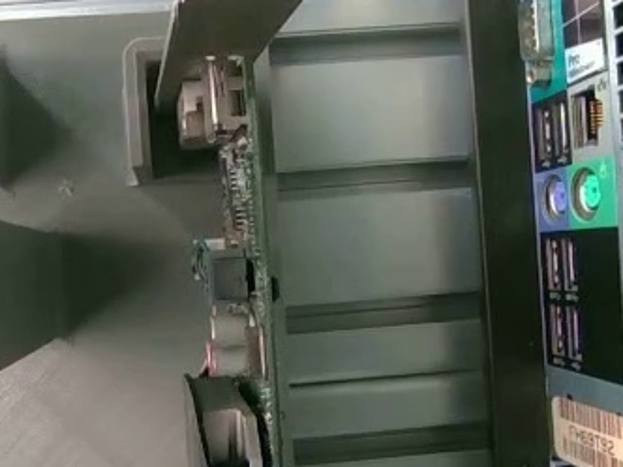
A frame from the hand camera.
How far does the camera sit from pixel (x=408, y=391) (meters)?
0.225 meters
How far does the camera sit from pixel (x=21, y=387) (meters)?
0.202 meters
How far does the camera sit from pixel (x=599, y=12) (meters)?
0.180 meters
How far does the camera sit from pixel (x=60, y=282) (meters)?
0.200 meters
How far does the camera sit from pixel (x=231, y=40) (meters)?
0.118 meters
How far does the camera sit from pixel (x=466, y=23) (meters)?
0.214 meters
